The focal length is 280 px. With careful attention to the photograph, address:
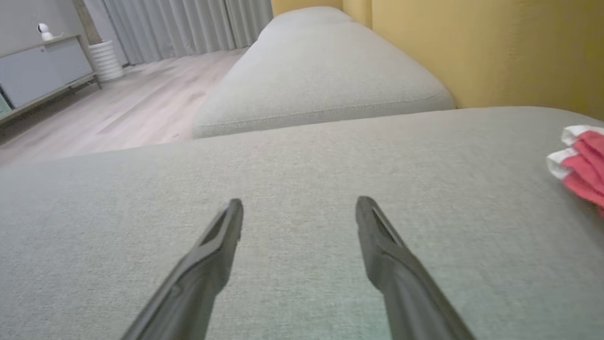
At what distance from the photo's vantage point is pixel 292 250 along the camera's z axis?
0.194 metres

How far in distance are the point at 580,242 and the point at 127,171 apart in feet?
1.386

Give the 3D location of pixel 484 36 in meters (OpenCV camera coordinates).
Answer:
(0.310, -0.228, 0.487)

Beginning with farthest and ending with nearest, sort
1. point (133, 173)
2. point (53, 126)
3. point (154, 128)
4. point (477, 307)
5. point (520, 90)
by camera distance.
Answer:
point (53, 126)
point (154, 128)
point (520, 90)
point (133, 173)
point (477, 307)

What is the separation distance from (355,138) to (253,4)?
353.2 cm

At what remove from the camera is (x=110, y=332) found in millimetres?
159

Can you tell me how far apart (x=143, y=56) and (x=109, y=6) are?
24.49 inches

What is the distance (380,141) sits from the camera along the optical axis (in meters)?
0.317

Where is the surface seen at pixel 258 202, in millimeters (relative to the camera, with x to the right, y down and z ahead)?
(-38, 28, 242)

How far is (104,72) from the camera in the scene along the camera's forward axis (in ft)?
9.282

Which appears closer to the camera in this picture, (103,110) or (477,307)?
(477,307)

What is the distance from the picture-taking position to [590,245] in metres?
0.175

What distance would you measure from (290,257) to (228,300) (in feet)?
0.156

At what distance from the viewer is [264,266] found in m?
0.186

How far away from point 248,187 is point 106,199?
15.1cm

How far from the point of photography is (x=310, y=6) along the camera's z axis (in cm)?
246.8

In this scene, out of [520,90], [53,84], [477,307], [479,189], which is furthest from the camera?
[53,84]

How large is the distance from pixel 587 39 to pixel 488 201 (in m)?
0.400

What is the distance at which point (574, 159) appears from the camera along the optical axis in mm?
202

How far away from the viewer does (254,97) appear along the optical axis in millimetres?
597

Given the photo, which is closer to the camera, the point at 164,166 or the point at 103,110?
the point at 164,166

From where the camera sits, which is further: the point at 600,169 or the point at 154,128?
the point at 154,128

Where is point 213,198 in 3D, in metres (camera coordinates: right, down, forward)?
(-0.081, 0.026, 0.253)
